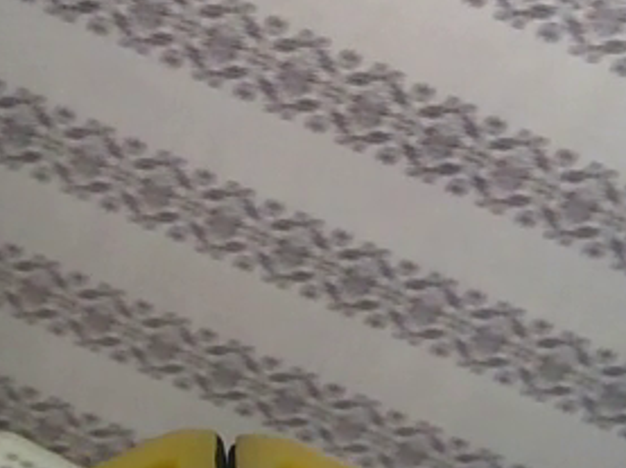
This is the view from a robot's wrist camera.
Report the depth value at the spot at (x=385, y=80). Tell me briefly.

Around 65.9 cm.

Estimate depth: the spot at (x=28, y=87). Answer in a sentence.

I'd say 66.6 cm.

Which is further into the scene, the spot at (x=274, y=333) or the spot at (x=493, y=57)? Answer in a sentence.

The spot at (x=274, y=333), it's more distant.

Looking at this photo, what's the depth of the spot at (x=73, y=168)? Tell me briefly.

69.6 cm.

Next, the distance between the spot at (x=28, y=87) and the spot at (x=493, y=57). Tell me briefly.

Around 35.1 cm, point to point.

